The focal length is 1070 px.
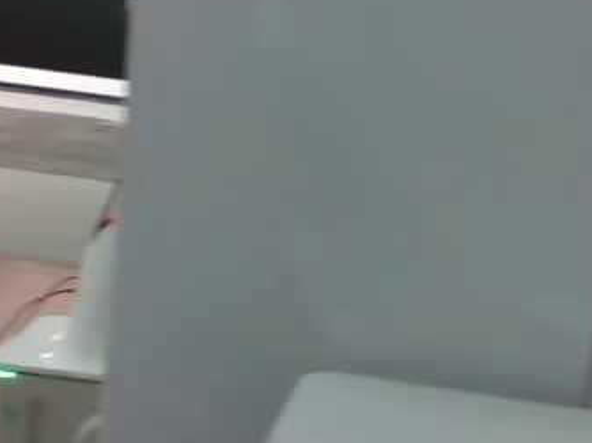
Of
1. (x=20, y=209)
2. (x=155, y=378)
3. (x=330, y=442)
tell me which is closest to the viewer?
(x=330, y=442)

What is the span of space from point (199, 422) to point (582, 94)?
0.402 meters

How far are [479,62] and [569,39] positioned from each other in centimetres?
6.6

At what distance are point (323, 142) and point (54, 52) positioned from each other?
13.578ft

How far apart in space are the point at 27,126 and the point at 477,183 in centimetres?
463.1

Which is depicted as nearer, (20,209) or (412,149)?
(412,149)

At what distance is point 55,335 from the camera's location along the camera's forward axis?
2.836 metres

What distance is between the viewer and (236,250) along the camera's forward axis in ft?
2.785

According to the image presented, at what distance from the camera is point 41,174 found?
4.823 meters

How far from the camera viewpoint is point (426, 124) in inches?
31.42

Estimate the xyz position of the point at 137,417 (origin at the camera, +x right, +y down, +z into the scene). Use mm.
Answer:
(-130, 162, 895)

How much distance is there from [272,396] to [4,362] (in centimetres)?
193.3

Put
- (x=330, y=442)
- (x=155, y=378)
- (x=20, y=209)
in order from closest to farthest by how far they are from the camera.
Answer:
(x=330, y=442), (x=155, y=378), (x=20, y=209)

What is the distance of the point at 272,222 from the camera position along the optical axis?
83.8 centimetres

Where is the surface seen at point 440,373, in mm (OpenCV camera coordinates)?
(113, 119, 832)

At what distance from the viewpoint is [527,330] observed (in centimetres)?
81.2

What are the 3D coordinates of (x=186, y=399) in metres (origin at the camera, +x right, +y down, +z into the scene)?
(-0.089, 0.146, 0.883)

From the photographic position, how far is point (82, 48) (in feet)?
15.535

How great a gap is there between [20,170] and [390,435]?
14.369ft

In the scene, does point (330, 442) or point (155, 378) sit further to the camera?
point (155, 378)

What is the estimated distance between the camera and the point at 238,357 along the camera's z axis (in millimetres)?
866

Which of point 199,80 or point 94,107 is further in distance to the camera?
point 94,107

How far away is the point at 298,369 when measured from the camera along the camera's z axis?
0.857 metres
